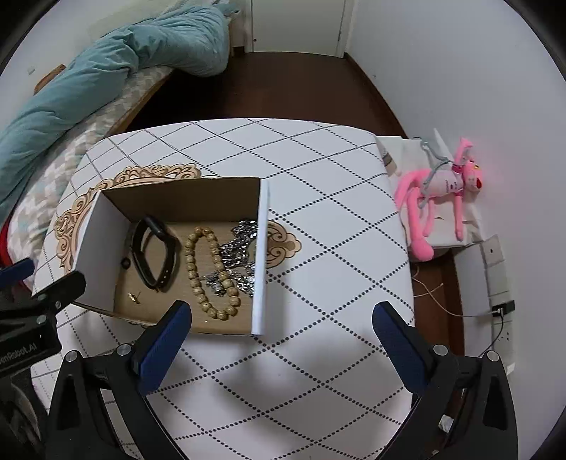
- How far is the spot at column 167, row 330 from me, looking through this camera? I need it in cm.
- The depth is 7.9 cm.
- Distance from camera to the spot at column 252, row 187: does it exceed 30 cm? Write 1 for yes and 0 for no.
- 0
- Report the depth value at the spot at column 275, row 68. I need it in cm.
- It's roughly 127.4 cm from the lens.
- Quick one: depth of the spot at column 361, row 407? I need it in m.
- Roughly 0.157 m from the viewpoint.
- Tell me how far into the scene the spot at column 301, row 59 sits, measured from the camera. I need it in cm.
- I'd say 139.5 cm.
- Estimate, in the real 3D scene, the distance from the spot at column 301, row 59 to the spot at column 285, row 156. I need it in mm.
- I'd say 1836 mm.
